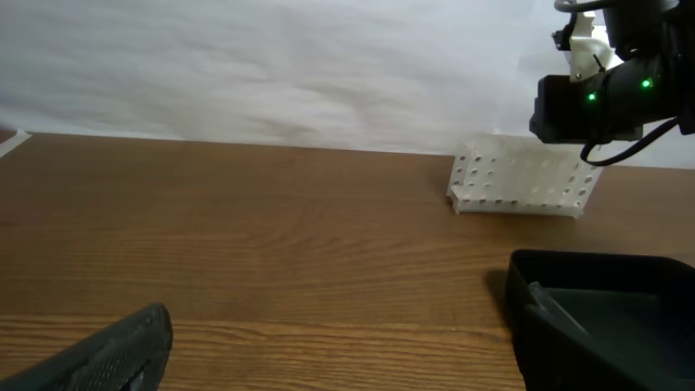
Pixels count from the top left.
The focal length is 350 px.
The estimate for the length of the translucent white perforated plastic rack is 19.0 centimeters.
Along the camera's viewing axis, the translucent white perforated plastic rack is 45.5 centimeters out.
The translucent white perforated plastic rack is approximately 10.2 centimeters in width.
